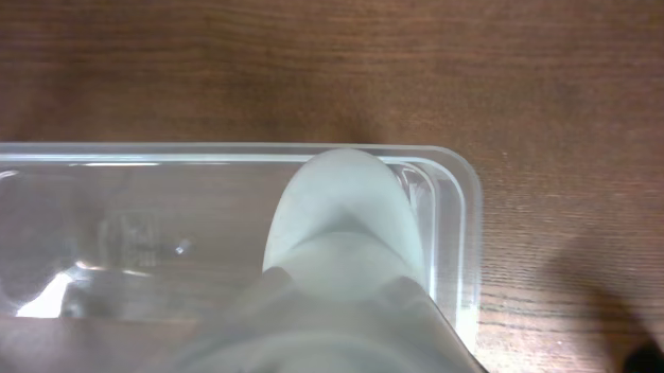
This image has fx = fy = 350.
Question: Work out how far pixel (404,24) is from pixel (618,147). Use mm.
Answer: 159 mm

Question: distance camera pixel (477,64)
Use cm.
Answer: 21.8 cm

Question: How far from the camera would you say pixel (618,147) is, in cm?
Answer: 22.0 cm

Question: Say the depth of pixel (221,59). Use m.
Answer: 0.224 m

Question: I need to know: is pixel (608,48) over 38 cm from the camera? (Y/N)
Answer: N

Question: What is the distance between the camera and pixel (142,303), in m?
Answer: 0.243 m

